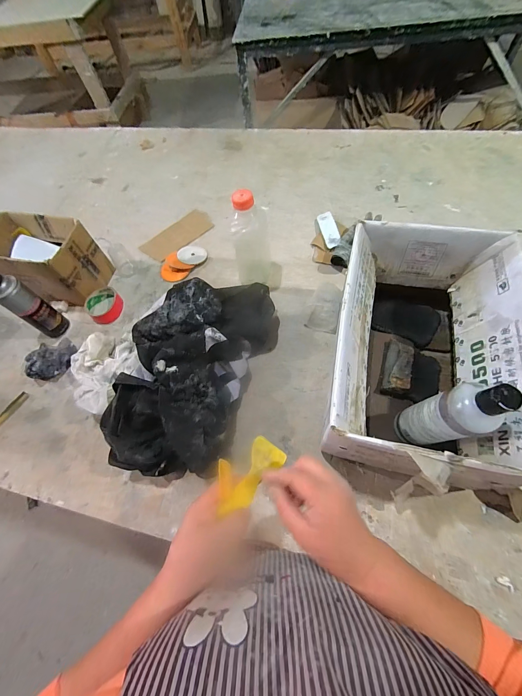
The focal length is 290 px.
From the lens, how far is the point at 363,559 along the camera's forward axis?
0.293 meters

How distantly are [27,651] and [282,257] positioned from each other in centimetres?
163.0

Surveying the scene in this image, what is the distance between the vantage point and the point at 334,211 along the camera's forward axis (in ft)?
2.622

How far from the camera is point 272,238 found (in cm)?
79.4

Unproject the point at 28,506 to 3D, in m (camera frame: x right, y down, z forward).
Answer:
(-0.967, 0.659, 1.226)

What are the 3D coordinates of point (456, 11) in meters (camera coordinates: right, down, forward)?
(0.861, -1.479, 1.295)

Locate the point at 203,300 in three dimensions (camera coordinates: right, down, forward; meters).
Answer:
(-0.111, -0.092, 0.567)

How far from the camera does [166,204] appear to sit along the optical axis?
0.897m

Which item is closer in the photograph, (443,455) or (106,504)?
(443,455)

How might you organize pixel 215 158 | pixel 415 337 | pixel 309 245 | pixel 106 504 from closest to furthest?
pixel 106 504 < pixel 415 337 < pixel 309 245 < pixel 215 158

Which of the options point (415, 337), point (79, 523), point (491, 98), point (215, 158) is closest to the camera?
point (415, 337)

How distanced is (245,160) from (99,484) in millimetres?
966

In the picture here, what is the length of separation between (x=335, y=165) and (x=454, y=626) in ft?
3.255

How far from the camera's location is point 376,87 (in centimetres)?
172.0

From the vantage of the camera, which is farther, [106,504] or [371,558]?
[106,504]

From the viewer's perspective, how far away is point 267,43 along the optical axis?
145.2 centimetres

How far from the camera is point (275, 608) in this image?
258 mm

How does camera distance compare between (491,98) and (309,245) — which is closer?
(309,245)

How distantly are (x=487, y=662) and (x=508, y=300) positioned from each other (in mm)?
418

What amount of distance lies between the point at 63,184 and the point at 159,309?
82.3 cm

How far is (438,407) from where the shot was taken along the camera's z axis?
0.392 m

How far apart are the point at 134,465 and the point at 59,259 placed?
465 millimetres

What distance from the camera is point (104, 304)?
0.750 metres
